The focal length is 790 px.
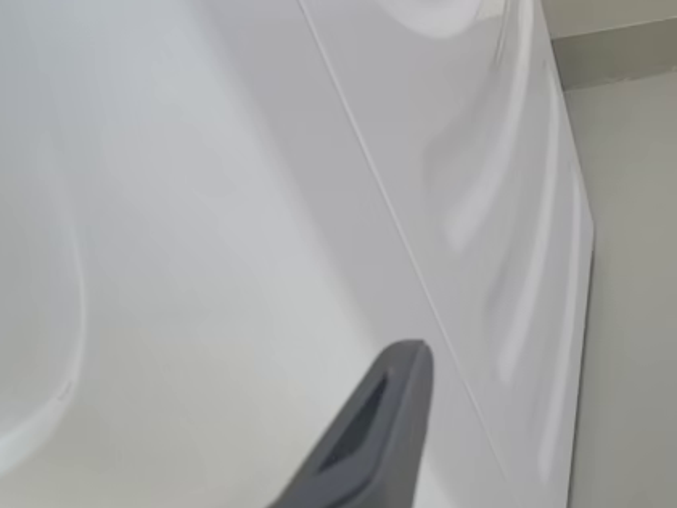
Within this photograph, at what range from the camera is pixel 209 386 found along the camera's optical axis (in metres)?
0.31

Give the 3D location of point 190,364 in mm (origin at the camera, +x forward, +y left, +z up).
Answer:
(304, 50, -39)

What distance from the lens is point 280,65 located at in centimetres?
24.0

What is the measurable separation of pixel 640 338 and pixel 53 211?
439mm

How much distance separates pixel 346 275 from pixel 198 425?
0.10m

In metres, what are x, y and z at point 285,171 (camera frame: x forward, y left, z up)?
(0.239, 0.014, 0.024)

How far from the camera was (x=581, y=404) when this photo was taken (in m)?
0.55

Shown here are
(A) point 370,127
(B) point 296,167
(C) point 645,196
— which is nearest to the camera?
(B) point 296,167

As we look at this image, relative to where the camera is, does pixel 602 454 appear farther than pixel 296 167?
Yes

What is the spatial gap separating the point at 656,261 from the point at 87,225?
1.630ft

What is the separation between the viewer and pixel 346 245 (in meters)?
0.26

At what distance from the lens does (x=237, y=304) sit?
275 mm

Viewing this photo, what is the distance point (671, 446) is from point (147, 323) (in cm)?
35.8

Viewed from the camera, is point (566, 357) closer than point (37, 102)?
No

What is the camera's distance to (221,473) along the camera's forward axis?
13.69 inches

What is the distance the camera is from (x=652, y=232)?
0.67 meters

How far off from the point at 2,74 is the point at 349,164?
0.10m

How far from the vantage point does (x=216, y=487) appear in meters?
0.35

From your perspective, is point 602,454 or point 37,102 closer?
point 37,102

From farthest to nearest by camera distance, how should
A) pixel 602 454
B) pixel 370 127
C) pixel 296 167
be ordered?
pixel 602 454, pixel 370 127, pixel 296 167

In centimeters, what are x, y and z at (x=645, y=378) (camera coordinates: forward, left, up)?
(54.4, -22.0, -9.3)

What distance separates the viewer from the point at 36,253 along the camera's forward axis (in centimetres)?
30.9

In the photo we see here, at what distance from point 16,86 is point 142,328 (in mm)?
90
